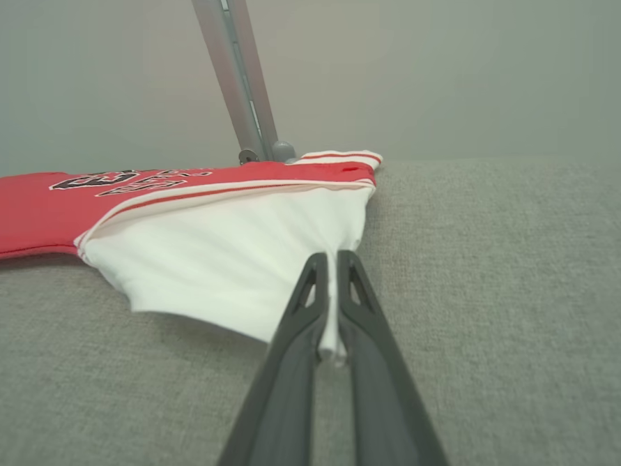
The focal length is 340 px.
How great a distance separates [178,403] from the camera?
0.452 feet

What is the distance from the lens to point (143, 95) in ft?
1.924

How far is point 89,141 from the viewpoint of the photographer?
666 mm

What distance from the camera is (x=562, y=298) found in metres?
0.163

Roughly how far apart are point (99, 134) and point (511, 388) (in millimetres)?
750

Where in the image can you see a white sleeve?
[224,264]

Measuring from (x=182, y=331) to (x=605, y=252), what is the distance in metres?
0.232

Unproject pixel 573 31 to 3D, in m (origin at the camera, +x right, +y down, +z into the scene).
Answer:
(0.334, -0.256, 0.414)

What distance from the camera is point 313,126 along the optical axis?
57.3cm

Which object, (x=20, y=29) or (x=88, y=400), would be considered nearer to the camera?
(x=88, y=400)

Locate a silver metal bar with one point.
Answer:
(238,76)

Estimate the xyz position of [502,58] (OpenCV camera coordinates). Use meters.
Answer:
(0.259, -0.235, 0.451)

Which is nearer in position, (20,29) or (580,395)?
(580,395)

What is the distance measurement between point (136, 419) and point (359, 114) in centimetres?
50.6

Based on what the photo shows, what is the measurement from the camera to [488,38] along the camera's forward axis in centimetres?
44.0

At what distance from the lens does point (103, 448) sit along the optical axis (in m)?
0.126

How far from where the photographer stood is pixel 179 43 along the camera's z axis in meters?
0.523

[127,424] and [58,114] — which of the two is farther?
[58,114]

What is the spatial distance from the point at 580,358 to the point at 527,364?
0.91 inches
